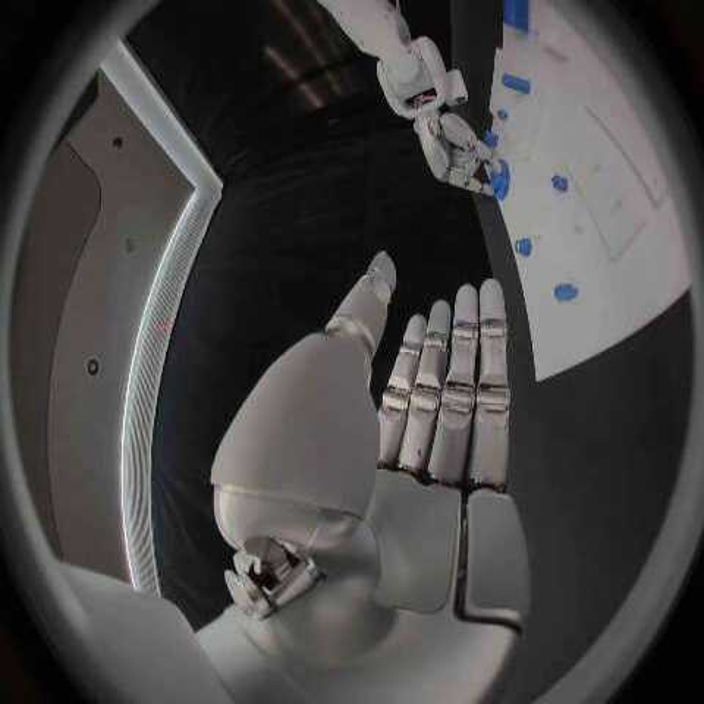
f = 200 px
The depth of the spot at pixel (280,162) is 46.5 inches.
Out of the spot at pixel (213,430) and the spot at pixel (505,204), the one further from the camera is the spot at pixel (213,430).
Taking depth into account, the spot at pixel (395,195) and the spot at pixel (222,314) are 39.1 inches apart.
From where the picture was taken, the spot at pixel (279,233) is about 37.3 inches away.
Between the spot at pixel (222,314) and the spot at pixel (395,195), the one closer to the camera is the spot at pixel (395,195).
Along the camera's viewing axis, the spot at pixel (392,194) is 31.7 inches out.
